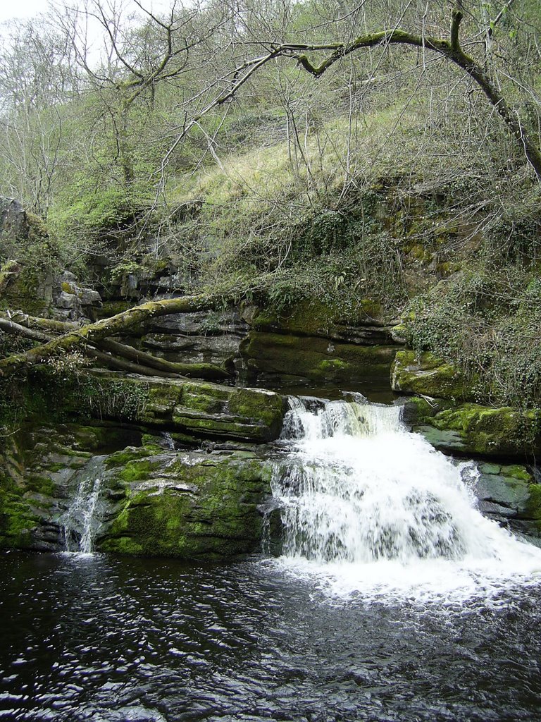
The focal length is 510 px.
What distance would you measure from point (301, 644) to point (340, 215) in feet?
31.3

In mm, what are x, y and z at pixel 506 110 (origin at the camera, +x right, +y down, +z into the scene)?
(2941, -3116, 6309)

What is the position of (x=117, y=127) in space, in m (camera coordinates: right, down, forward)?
(-4.34, -6.64, 14.42)

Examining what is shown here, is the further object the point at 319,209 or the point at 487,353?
the point at 319,209

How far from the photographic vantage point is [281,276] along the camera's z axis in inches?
454

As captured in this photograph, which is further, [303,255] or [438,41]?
[303,255]

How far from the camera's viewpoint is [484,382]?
807 cm

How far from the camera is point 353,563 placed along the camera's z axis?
6234 mm

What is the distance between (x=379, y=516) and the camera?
21.4 ft

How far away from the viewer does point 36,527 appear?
6.93 meters

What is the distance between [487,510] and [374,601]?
2.50m

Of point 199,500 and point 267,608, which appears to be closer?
point 267,608

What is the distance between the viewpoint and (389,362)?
10.6 metres

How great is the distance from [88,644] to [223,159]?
13947mm

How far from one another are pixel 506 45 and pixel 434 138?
190cm

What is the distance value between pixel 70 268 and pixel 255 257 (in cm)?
484

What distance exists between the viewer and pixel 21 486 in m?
7.32

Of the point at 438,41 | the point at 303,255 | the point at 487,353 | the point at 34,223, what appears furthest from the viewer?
the point at 303,255

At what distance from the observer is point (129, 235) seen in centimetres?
1503

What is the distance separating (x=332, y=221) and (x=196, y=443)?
6.28 metres

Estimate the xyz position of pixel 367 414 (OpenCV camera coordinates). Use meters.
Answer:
(1.64, 0.90, 8.57)

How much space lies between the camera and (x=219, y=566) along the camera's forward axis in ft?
20.0

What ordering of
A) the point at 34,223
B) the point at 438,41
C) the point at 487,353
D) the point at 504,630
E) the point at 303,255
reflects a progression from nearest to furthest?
the point at 504,630 < the point at 438,41 < the point at 487,353 < the point at 34,223 < the point at 303,255
